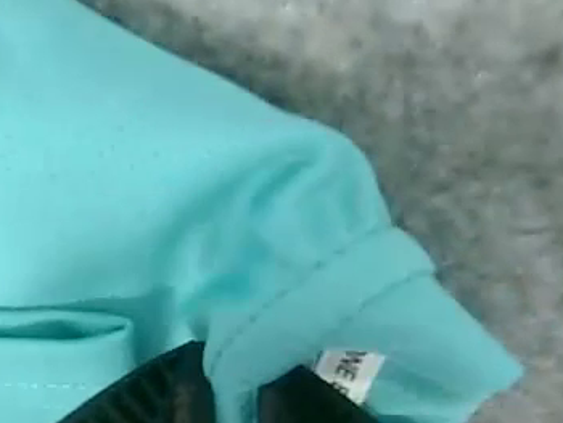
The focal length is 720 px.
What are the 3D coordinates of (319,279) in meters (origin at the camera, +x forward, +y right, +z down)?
(0.112, 0.006, 0.010)

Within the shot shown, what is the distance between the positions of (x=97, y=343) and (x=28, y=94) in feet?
0.151

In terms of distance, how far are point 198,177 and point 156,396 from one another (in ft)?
0.114

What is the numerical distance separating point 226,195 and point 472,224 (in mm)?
38

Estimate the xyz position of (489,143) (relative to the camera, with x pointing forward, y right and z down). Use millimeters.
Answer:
(107, 30, -10)

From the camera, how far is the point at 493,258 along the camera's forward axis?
116 mm

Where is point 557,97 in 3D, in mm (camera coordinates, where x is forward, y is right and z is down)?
(103, 38, -16)

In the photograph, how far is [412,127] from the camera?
10.7cm

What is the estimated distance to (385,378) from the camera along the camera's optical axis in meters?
0.119

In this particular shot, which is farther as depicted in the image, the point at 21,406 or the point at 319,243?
the point at 21,406

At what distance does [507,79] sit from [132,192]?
57 mm

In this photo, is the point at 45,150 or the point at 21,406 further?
the point at 21,406

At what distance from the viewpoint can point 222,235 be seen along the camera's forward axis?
11.5 cm

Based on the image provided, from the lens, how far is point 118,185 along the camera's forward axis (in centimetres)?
11.2

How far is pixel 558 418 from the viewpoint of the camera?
0.429 ft

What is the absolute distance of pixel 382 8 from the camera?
0.099 m

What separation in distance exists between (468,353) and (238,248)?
1.57 inches

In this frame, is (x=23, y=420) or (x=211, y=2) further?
(x=23, y=420)

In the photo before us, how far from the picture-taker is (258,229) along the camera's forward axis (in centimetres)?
11.2

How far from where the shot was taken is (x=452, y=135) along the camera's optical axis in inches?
4.20
